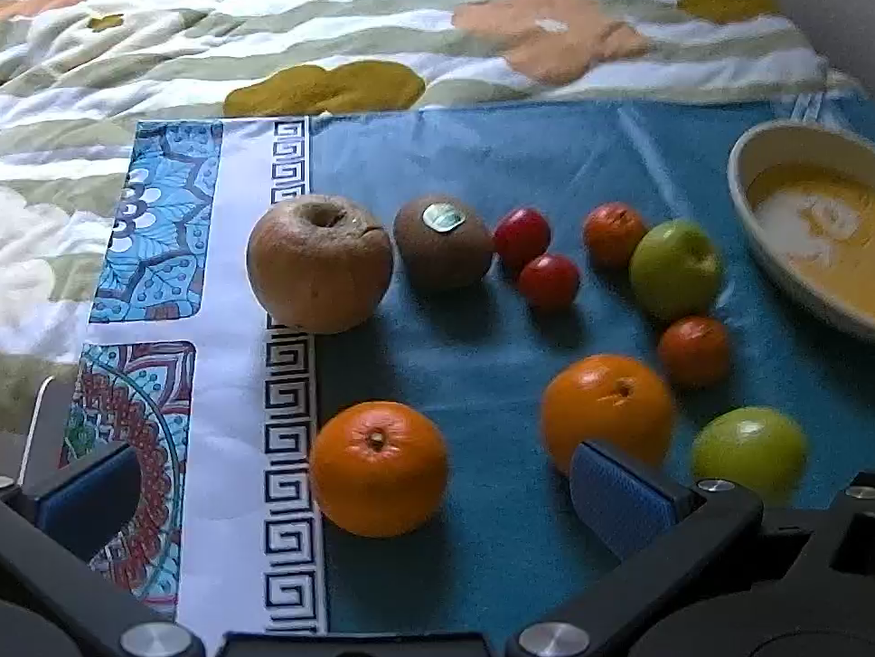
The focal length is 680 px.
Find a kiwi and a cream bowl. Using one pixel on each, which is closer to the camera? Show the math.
Kiwi: at (445, 243), depth ≈ 34.4 cm
Cream bowl: at (785, 141), depth ≈ 40.8 cm
Comparison: 34.4 < 40.8
Closer: kiwi
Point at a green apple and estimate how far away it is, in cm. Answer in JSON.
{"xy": [675, 272], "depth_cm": 31.3}
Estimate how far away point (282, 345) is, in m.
0.348
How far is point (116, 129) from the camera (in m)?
0.843
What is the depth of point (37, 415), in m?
0.278
